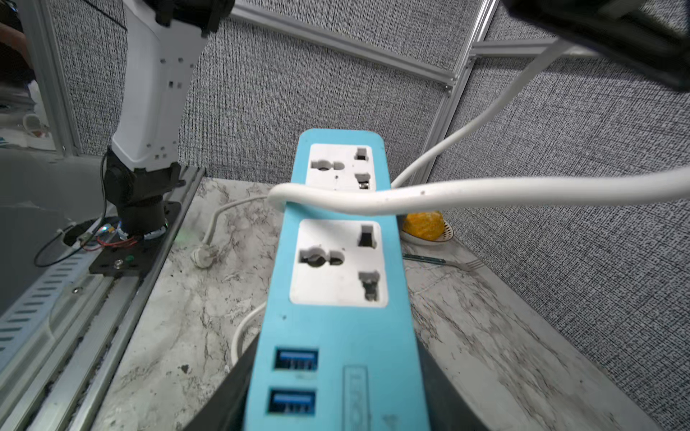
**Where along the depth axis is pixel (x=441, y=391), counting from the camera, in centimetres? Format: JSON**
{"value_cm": 7.2}

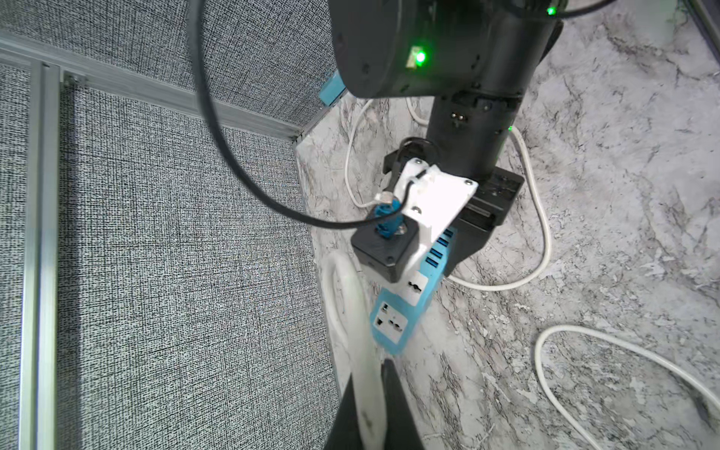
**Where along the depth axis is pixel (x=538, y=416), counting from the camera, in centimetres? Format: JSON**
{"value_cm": 34.2}

